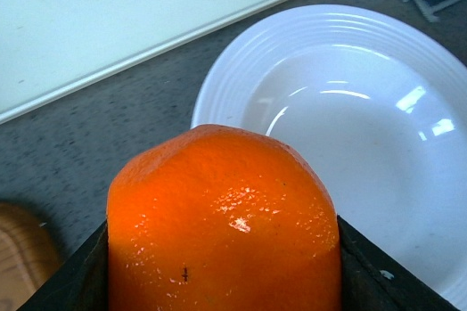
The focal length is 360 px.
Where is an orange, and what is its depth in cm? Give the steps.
Position in the image: (225, 252)
Edges: (108, 246), (337, 242)
Span in the image = √((337 - 108)² + (246 - 242)²) = 229 px
Actual span ≈ 5.7 cm
Distance from the camera = focal length × actual span / span in the image = 360 × 5.7 / 229 = 9.0 cm
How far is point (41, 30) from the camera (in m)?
0.239
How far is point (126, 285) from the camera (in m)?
0.083
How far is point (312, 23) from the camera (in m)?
0.236
